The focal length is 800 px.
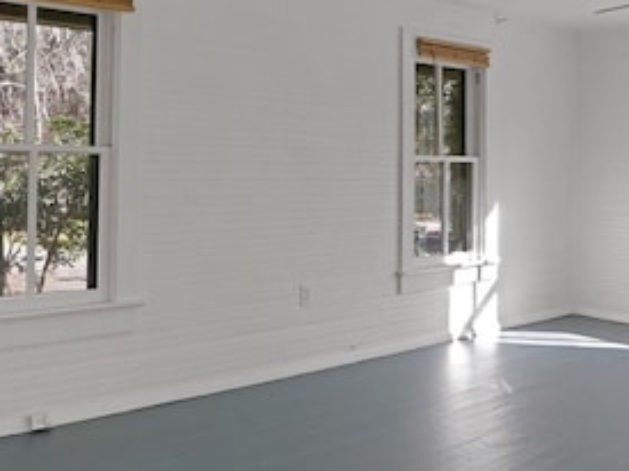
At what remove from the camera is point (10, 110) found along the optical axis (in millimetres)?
3667

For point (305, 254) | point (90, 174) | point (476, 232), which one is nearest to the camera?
point (90, 174)

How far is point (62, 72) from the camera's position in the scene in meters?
3.87

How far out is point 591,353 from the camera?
18.9 ft

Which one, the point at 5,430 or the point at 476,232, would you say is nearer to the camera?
the point at 5,430

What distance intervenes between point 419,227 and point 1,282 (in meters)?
3.09

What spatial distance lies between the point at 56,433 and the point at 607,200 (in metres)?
5.04

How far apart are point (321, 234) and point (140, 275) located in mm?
1343

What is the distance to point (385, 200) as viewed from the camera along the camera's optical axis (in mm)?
5478

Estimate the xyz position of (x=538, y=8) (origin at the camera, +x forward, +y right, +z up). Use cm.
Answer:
(604, 166, 171)

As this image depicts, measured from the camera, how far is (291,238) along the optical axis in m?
4.87

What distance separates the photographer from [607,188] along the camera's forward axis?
275 inches

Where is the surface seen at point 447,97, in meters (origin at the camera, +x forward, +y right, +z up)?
(6.10, 0.99, 1.05)

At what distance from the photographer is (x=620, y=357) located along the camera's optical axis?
567 centimetres

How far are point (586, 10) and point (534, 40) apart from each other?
0.60 meters

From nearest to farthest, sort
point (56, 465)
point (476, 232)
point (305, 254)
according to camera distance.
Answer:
point (56, 465) < point (305, 254) < point (476, 232)

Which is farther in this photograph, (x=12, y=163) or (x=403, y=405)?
(x=403, y=405)

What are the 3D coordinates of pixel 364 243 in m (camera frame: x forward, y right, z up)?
(5.35, 0.32, -0.04)

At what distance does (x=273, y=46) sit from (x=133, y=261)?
1545 mm

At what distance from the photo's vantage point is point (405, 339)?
5.70 metres

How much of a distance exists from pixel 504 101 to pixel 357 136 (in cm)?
171

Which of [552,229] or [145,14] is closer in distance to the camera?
[145,14]

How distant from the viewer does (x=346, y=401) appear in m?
4.44
